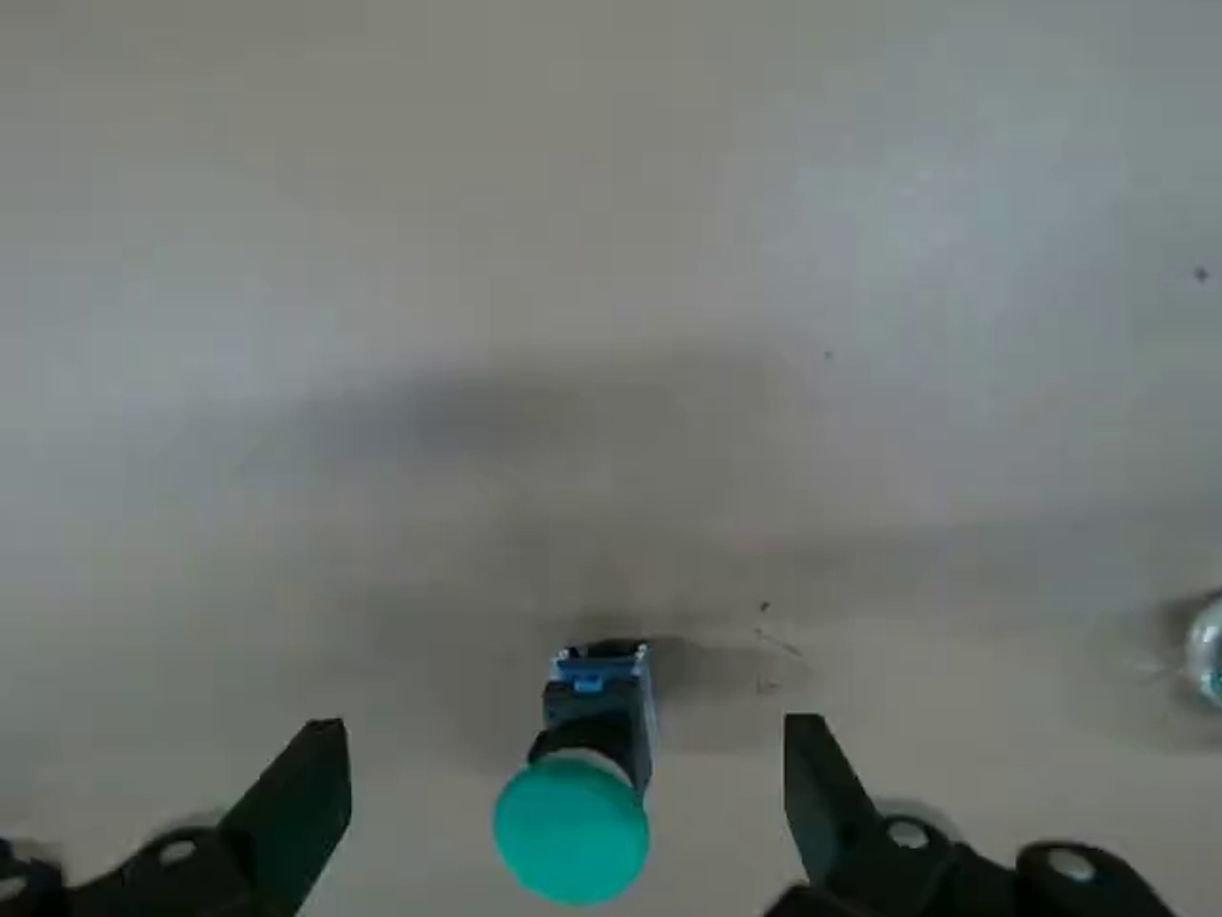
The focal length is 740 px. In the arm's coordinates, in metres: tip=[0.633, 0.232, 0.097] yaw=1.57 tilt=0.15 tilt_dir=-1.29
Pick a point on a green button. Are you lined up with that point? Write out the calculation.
Green button: pixel (569, 826)
Spot straight below the gripper: (626, 585)
Offset right in the image: about -0.005 m
Offset up in the image: about -0.037 m
Image right, in the arm's axes = (cos(yaw), sin(yaw)) = (cos(1.57), sin(1.57)) = (0.001, 1.000)
Image up, in the arm's axes = (-sin(yaw), cos(yaw)) = (-1.000, 0.001)
Move = offset right * image right + offset up * image up = -0.005 * (0.001, 1.000) + (-0.037) * (-1.000, 0.001) = (0.037, -0.005) m
Goal = tip + move = (0.633, 0.232) + (0.037, -0.005) = (0.670, 0.227) m
Distance to move = sqrt(0.037^2 + (-0.005)^2) = 0.037 m
Lined up (within 0.02 m)? 0.037 >= 0.02, so no
